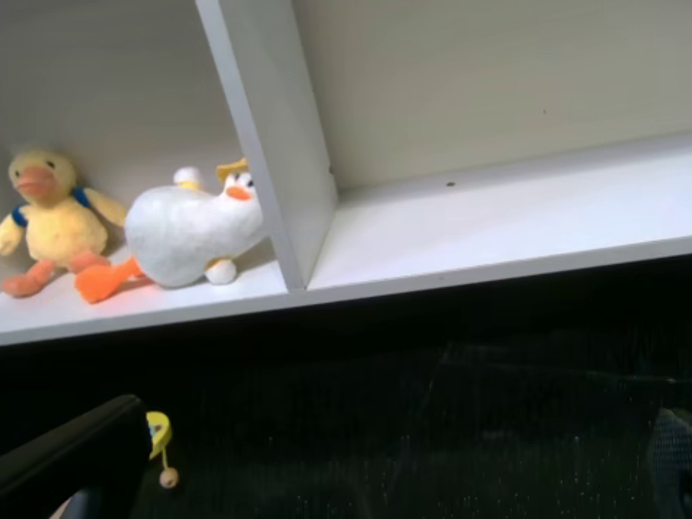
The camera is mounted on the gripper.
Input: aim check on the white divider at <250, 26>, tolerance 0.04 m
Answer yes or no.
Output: No
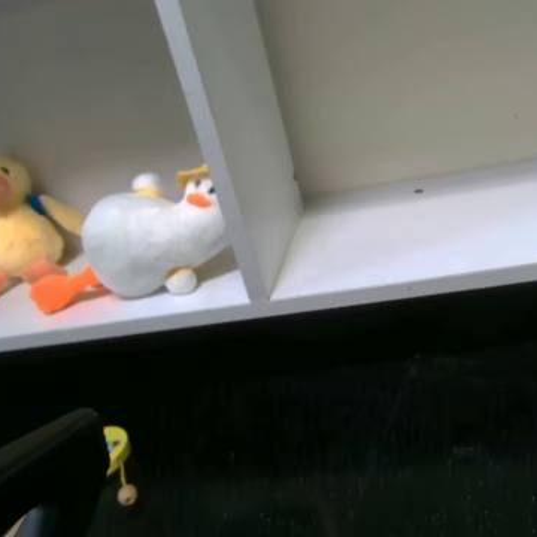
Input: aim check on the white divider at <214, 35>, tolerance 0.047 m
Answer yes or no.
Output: No
